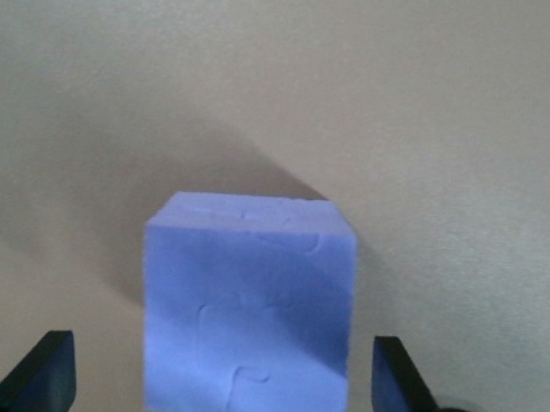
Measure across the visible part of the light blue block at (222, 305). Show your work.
Actual size ≈ 5.9 cm
Edges: (145, 300), (350, 314)
Size in pixels = sqrt((350 - 145)^2 + (314 - 300)^2) = 205 px
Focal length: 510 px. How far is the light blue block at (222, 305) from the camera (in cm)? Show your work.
Distance = focal length * actual size / size in pixels = 510 * 5.9 / 205 = 14.7 cm
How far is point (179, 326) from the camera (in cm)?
14.6
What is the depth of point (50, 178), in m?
0.202
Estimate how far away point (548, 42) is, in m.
0.193
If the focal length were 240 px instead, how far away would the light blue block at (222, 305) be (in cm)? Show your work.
Distance = focal length * actual size / size in pixels = 240 * 5.9 / 205 = 6.9 cm
